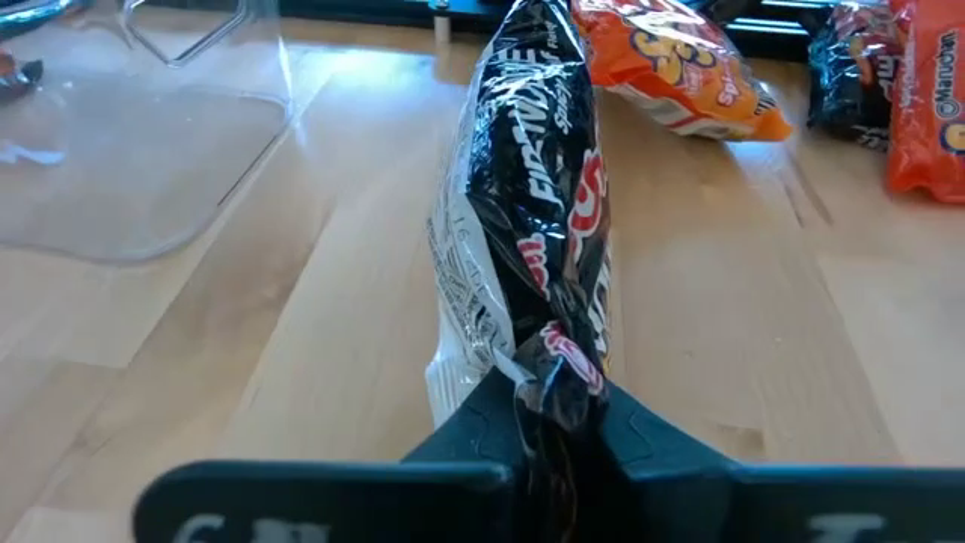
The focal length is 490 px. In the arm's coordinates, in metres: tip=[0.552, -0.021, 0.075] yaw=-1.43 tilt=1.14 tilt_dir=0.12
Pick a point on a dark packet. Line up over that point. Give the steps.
Dark packet: pixel (536, 198)
Spot straight below the gripper: (532, 361)
Offset right in the image ≈ -0.002 m
Offset up in the image ≈ 0.015 m
Image right, in the arm's axes = (cos(yaw), sin(yaw)) = (cos(-1.43), sin(-1.43)) = (0.140, -0.990)
Image up, in the arm's axes = (-sin(yaw), cos(yaw)) = (0.990, 0.140)
Move = offset right · image right + offset up · image up = -0.002 · (0.140, -0.990) + 0.015 · (0.990, 0.140) = (0.015, 0.004) m
Goal = tip + move = (0.552, -0.021) + (0.015, 0.004) = (0.567, -0.017) m
Distance to move = √(0.015² + 0.004²) = 0.016 m
Lined up before the move (within 0.02 m)? 0.016 < 0.02, so yes
